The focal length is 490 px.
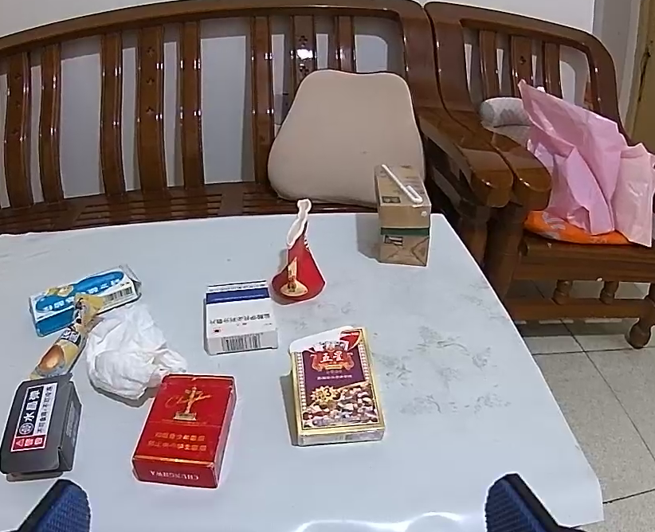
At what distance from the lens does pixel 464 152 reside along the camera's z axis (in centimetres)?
98.8

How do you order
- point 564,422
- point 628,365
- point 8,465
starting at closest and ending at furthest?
1. point 8,465
2. point 564,422
3. point 628,365

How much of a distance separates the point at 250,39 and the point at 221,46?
9.7 cm

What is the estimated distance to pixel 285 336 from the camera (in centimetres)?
43.4

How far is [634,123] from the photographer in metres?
2.833

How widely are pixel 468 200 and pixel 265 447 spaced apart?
33.18 inches

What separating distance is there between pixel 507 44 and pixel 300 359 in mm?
1498

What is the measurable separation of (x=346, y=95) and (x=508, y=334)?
1.010 metres

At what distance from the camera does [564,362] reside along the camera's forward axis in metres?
1.225

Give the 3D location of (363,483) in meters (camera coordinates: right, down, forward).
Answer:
(0.025, 0.140, 0.298)

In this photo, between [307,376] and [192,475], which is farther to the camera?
[307,376]

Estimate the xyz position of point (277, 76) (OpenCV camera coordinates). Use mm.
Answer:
(-143, -588, 1434)

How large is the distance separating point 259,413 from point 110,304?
0.705ft

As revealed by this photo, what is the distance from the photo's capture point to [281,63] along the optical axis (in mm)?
1425

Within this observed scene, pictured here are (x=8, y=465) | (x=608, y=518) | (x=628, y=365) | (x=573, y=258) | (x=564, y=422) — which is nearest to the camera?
(x=8, y=465)

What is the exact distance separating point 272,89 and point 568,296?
3.353 feet

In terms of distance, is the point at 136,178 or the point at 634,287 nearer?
the point at 634,287

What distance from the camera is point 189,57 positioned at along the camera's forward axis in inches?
53.30

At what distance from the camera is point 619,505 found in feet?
2.676

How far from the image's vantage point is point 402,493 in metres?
0.291

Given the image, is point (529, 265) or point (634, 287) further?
point (634, 287)

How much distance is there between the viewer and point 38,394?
1.044ft

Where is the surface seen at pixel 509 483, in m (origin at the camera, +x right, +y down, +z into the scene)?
(0.040, 0.045, 0.092)
